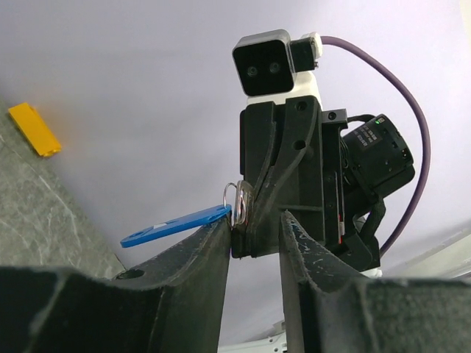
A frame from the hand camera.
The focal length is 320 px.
Measured across, the yellow block comes to 1.7 inches.
In this photo, of the yellow block and the blue key, the one closer to the camera is the blue key.
The estimated distance from the yellow block at column 26, row 118 to the blue key at column 200, row 218 is 25.3 inches.
